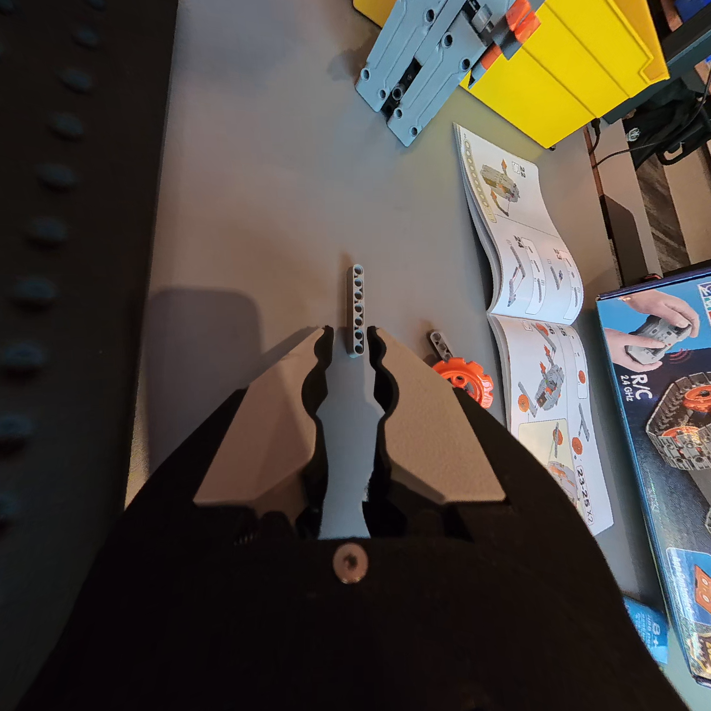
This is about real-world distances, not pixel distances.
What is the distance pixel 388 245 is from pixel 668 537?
1.085 feet

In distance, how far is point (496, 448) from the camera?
0.07 m

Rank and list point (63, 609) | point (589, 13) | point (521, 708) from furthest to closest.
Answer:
point (589, 13) → point (63, 609) → point (521, 708)

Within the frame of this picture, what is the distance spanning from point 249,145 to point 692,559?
1.437ft

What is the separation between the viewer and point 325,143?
0.637ft

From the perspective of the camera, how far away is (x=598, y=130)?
1.400 ft

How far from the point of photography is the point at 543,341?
0.829ft

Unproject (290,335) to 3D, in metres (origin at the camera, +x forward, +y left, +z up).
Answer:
(0.156, 0.034, 0.010)

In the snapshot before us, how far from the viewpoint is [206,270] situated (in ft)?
0.47

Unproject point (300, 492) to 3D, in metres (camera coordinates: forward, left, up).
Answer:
(0.070, 0.013, -0.032)

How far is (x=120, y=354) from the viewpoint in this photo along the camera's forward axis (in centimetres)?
10.7

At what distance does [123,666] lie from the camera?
40mm

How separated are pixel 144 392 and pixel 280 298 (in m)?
0.07

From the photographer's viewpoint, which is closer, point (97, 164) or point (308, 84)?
point (97, 164)

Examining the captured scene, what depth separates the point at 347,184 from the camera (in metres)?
0.20

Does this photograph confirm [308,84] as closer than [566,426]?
Yes

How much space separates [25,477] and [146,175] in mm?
118
